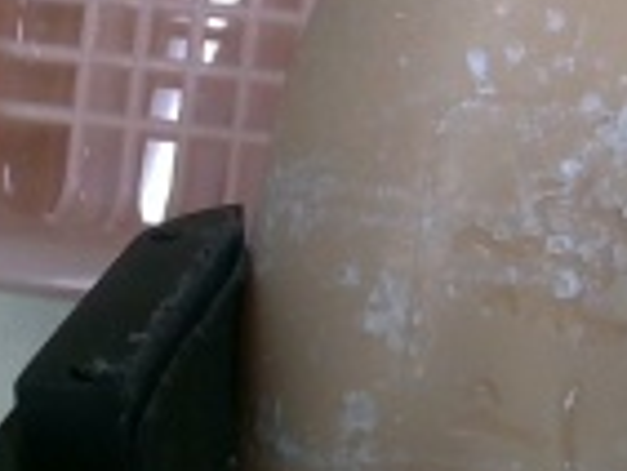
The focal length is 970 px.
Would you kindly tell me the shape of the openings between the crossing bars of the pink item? Roughly rectangular
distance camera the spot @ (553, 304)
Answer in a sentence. The spot @ (553, 304) lies at roughly 7 cm from the camera.
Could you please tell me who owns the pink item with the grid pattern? I'm sorry, but I can't tell who owns it from the photo.
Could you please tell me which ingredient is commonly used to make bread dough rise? Yeast
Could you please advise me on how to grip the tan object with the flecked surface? Gently, with a steady grip
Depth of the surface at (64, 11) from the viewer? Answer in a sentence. The range from the camera to the surface at (64, 11) is 16 cm.
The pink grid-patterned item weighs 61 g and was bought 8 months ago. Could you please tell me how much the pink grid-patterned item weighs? It weighs 61 g.
